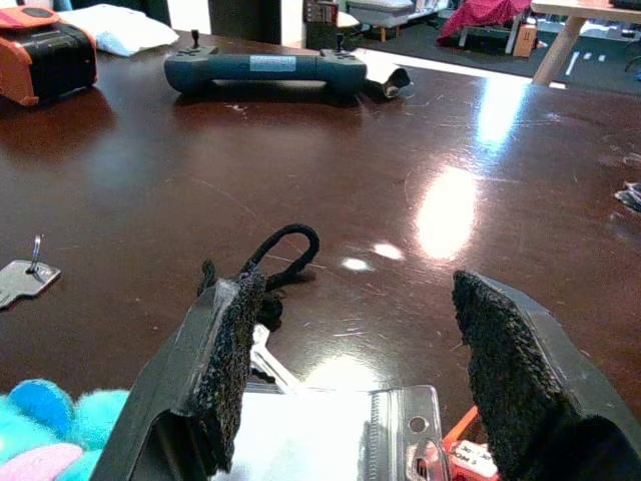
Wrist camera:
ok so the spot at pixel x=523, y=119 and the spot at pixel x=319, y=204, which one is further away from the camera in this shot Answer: spot at pixel x=523, y=119
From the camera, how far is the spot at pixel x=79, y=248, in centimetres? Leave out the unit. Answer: 22.3
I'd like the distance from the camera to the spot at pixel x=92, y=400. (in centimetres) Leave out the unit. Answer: 12.4
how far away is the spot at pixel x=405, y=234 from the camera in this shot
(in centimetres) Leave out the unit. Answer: 24.9
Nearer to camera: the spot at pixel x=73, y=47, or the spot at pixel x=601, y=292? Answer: spot at pixel x=601, y=292
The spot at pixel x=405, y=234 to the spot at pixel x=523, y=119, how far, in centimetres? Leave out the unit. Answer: 27.2
